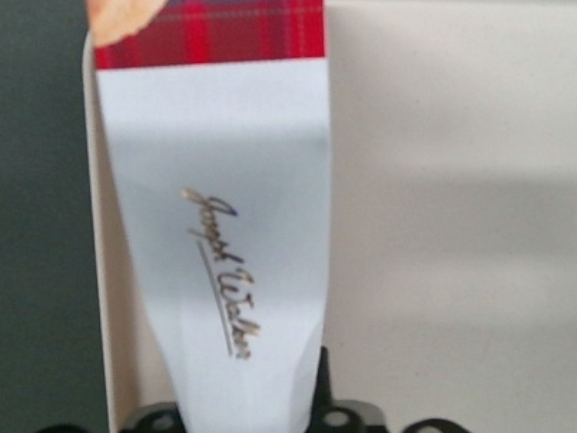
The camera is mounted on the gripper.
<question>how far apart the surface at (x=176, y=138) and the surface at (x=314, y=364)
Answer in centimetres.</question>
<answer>About 5.3 cm.</answer>
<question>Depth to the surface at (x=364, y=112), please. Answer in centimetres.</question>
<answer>About 19.6 cm.</answer>
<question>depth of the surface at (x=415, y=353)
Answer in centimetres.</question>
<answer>About 22.1 cm.</answer>
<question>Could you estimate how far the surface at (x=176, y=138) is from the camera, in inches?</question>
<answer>About 3.8 in.</answer>
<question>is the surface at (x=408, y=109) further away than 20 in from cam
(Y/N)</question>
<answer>N.</answer>
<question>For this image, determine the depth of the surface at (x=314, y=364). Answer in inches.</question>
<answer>About 4.5 in.</answer>
